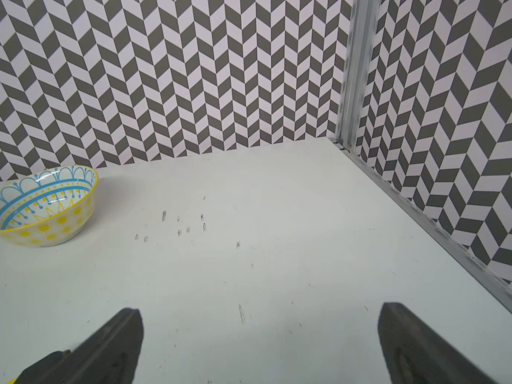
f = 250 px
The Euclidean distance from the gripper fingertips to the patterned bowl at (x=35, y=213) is 0.352 m.
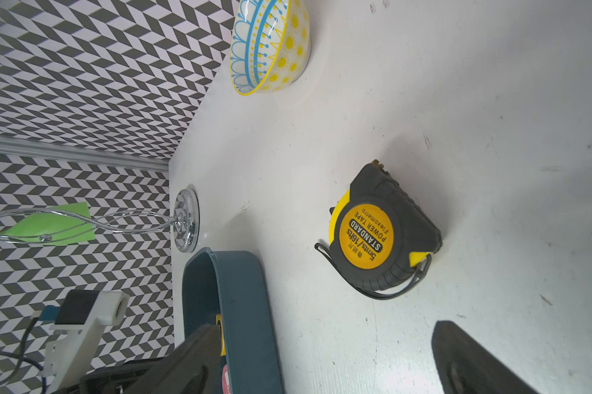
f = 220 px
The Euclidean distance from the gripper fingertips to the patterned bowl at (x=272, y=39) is 0.297 m.
